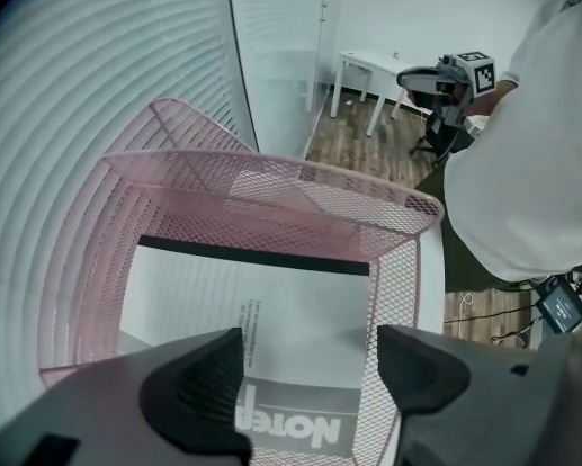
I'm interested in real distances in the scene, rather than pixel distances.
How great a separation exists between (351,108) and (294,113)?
1.031m

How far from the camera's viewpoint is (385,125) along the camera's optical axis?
137.5 centimetres

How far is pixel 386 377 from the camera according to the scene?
6.1 cm

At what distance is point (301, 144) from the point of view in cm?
111.0

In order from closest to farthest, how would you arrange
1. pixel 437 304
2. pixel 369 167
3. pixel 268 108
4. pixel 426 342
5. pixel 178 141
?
1. pixel 426 342
2. pixel 178 141
3. pixel 437 304
4. pixel 268 108
5. pixel 369 167

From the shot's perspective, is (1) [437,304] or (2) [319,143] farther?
(2) [319,143]

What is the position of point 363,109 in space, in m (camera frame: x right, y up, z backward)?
(0.686, 1.273, -1.442)

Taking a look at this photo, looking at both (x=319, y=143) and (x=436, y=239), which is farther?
(x=319, y=143)

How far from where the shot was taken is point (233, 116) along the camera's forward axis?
0.394m

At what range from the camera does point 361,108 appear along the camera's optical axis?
4.752ft

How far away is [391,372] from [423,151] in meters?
1.847

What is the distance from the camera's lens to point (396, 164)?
3.967 feet

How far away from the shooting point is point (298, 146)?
3.550 ft

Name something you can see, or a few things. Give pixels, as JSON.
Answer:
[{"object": "notebook", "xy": [291, 301]}]

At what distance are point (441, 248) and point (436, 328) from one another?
0.839 feet

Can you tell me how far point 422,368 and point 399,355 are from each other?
15 mm

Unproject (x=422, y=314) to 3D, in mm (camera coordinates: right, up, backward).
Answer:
(369, -228, -360)

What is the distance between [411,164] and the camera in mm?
1220
